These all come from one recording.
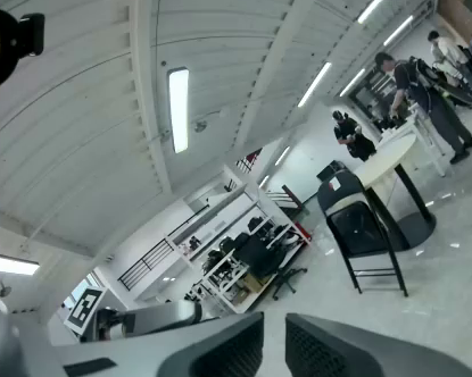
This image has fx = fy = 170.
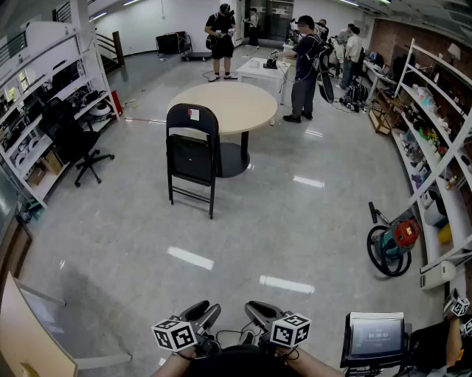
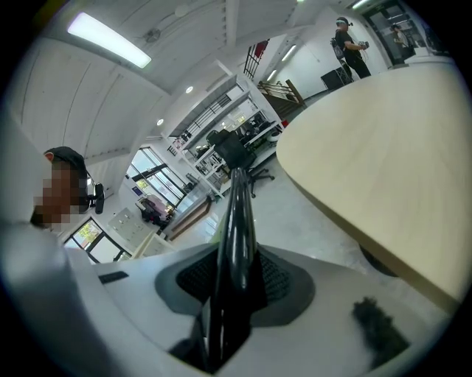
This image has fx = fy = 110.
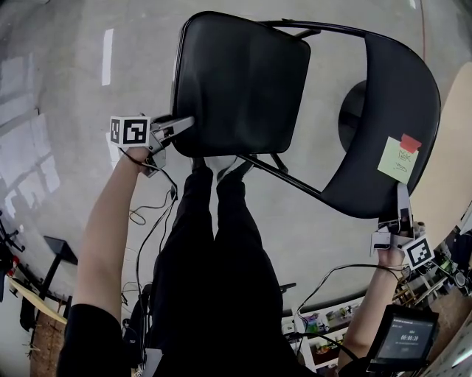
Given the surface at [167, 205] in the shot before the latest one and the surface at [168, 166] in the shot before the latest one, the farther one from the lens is the surface at [168, 166] in the shot before the latest one.
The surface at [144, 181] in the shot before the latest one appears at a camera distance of 479cm.
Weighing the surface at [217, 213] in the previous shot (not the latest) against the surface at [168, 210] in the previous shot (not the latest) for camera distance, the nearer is the surface at [217, 213] in the previous shot (not the latest).
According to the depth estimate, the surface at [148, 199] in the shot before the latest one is 383cm from the camera.
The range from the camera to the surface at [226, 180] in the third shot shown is 280cm.
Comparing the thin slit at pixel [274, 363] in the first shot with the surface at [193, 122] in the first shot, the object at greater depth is the surface at [193, 122] in the first shot.
